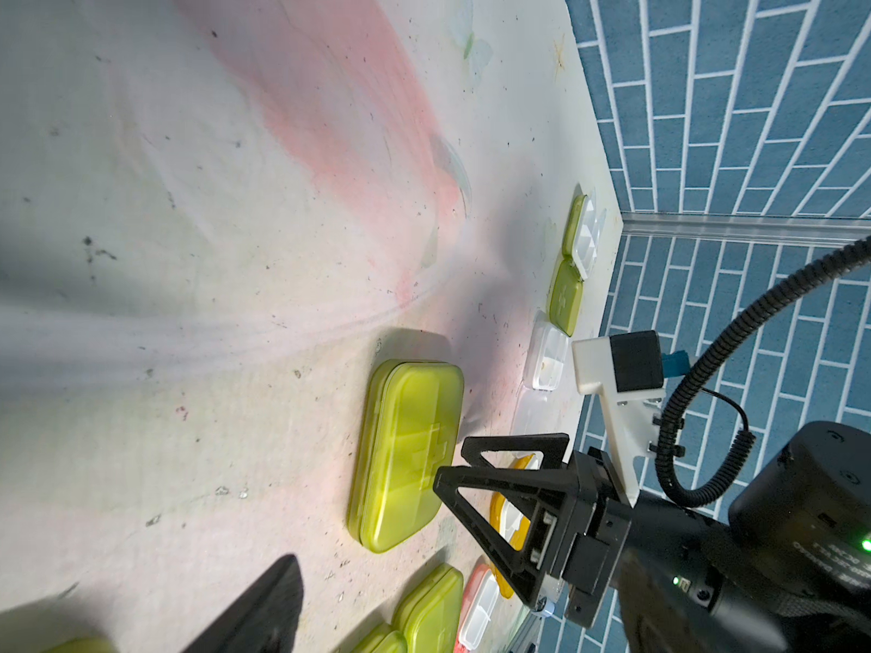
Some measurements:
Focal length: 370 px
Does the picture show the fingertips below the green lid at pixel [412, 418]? yes
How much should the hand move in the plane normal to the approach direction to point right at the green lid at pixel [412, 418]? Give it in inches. left: 1.0 in; down: 1.3 in
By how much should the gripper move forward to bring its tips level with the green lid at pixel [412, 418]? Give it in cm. 10.0 cm
